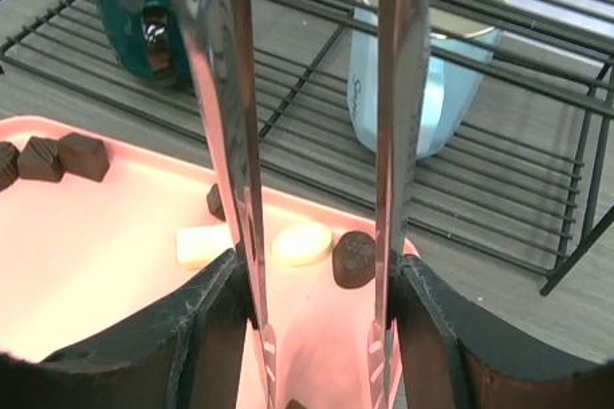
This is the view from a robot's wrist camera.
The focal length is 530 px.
1. Hey, is the teal mug at (134,10) more than 0.19 m away from the gripper's fingertips if you measure in a straight line?
Yes.
2. Would the pink tray at (0,268) come within reach after the fingertips travel 0.1 m straight toward it?
No.
